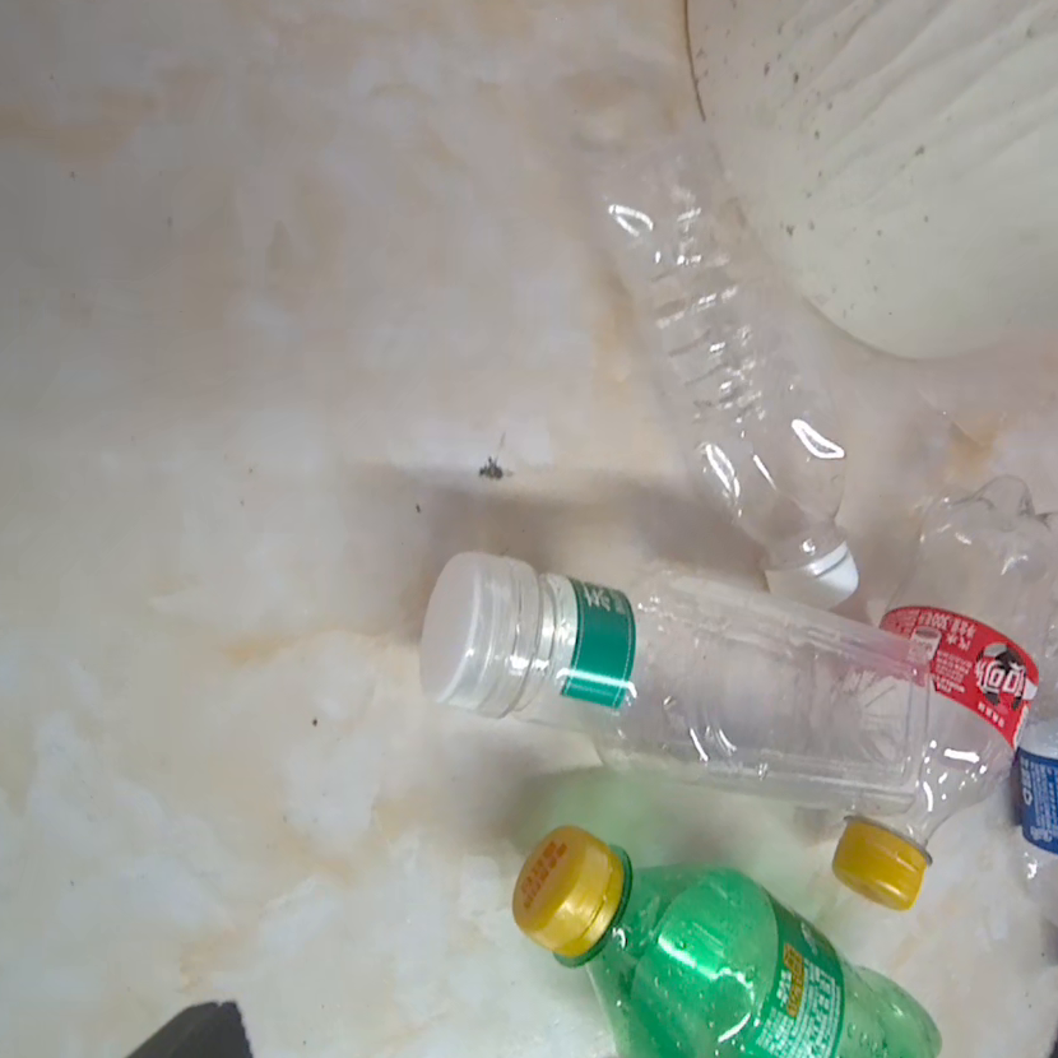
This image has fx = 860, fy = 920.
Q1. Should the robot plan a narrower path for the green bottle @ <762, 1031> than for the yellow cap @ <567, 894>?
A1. No

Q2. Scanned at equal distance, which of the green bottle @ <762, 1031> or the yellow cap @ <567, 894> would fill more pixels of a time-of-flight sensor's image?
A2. The green bottle

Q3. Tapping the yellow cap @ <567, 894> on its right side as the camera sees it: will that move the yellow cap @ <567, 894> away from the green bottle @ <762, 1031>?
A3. Yes

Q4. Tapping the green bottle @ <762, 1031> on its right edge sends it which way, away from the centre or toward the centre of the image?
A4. Toward the centre

